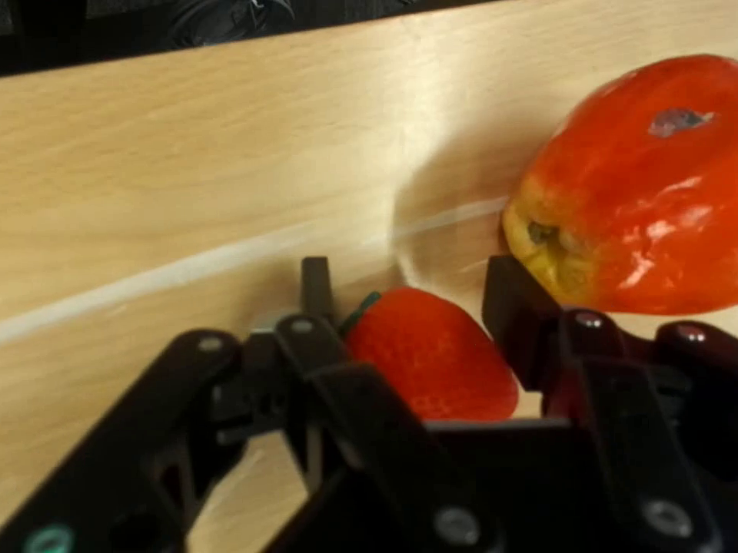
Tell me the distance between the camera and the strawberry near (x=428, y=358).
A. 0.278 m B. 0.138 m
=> B
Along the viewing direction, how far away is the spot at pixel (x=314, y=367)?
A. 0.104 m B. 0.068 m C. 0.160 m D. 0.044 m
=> A
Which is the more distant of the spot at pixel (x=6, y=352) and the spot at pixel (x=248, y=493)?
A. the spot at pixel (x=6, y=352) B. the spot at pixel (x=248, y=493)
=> B
